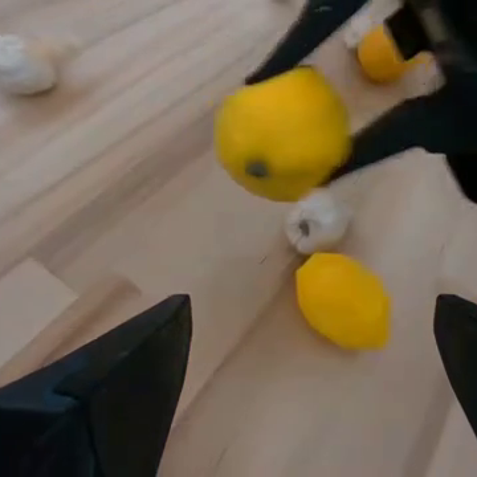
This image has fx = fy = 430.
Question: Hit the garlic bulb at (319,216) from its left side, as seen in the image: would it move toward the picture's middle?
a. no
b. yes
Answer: a. no

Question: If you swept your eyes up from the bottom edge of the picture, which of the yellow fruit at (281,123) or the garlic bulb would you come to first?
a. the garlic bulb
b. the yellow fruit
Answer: a. the garlic bulb

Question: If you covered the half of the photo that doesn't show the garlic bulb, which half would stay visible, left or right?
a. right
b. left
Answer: a. right

